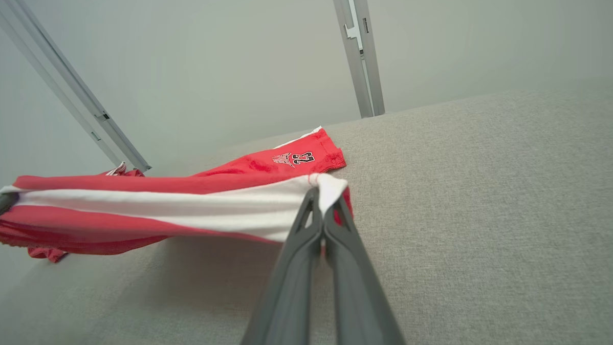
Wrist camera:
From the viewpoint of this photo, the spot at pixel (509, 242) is 19.3 centimetres away.
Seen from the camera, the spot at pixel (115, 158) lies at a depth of 99.3 centimetres.
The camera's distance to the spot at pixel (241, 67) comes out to 78.0 centimetres.
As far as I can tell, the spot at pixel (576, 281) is 15.8 centimetres from the camera.
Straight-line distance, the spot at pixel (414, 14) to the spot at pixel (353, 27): 14.9 centimetres.
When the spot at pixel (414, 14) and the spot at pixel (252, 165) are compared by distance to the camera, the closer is the spot at pixel (252, 165).
